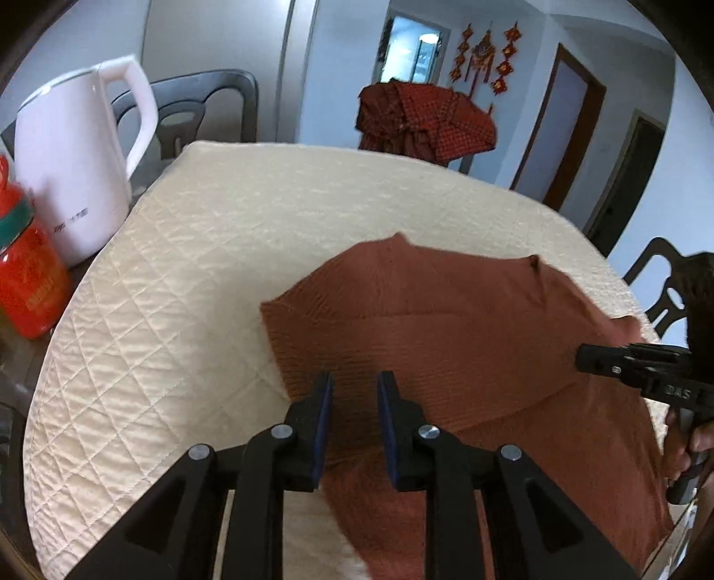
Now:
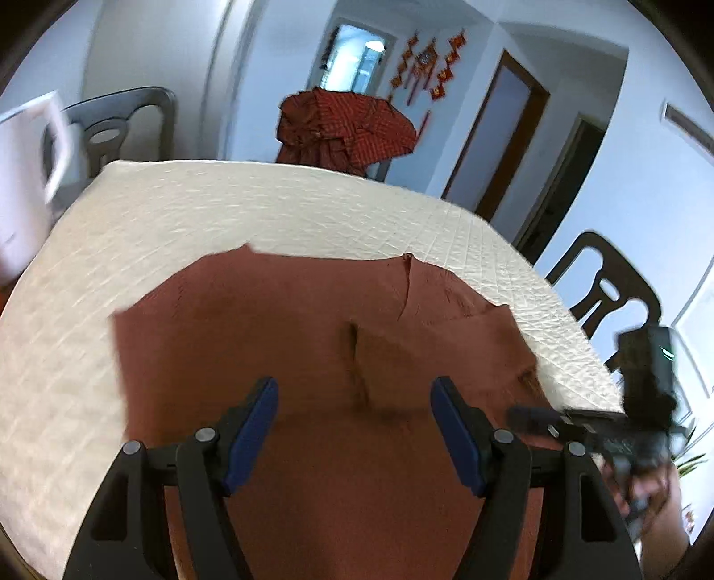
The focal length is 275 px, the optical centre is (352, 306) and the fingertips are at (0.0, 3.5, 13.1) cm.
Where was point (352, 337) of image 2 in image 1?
[510, 339]
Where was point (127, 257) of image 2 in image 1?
[248, 240]
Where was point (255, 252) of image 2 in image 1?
[410, 243]
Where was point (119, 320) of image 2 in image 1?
[269, 307]
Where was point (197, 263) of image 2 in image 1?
[353, 249]
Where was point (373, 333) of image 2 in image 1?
[525, 335]
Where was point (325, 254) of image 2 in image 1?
[466, 250]
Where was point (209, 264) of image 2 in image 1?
[367, 252]
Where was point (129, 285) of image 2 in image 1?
[264, 270]
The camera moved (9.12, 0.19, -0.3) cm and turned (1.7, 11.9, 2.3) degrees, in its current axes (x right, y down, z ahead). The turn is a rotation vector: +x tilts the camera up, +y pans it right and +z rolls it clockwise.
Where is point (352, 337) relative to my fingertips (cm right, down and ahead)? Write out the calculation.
In image 1: (510, 339)
Lens distortion: too large to triangulate
Estimated depth ~ 21.4 cm
Right of the camera = (x - centre x) * depth / focal length = (352 - 352) * 21.4 / 275 = 0.0 cm
Down from the camera = (y - centre y) * depth / focal length = (337 - 306) * 21.4 / 275 = 2.4 cm
From the fingertips = (right, down, depth) - fingertips = (0.0, 2.4, 21.4) - (0.0, 3.5, 13.1) = (0.0, -1.1, 8.3) cm
Would the fingertips close on that exact spot? no
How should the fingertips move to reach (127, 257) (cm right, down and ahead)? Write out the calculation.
In image 1: (248, 240)
Lens distortion: too large to triangulate
Estimated depth ~ 20.7 cm
Right of the camera ~ -22.9 cm
Down from the camera ~ -4.9 cm
From the fingertips = (right, down, depth) - fingertips = (-22.9, -4.9, 20.7) - (0.0, 3.5, 13.1) = (-22.9, -8.4, 7.6) cm
Would the fingertips close on that exact spot? no
